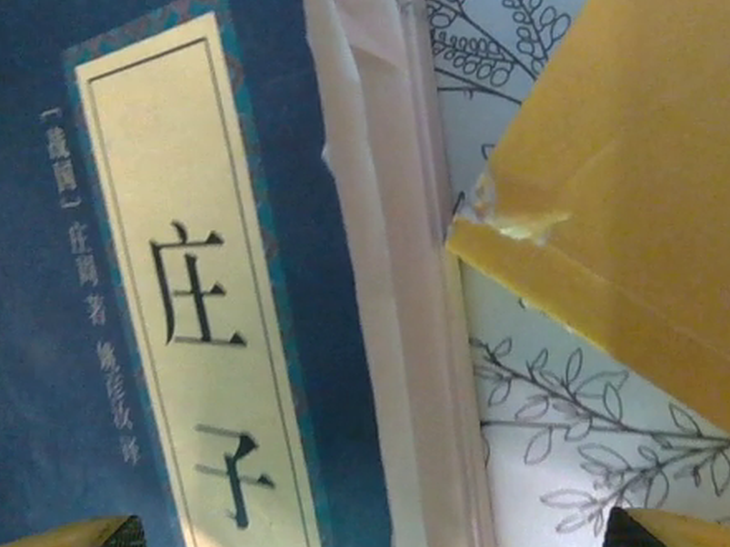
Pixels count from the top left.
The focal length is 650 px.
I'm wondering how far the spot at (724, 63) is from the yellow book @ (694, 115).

about 0.6 centimetres

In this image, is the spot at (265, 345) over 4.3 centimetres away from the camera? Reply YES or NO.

YES

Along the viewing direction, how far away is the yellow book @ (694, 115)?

about 7.3 centimetres

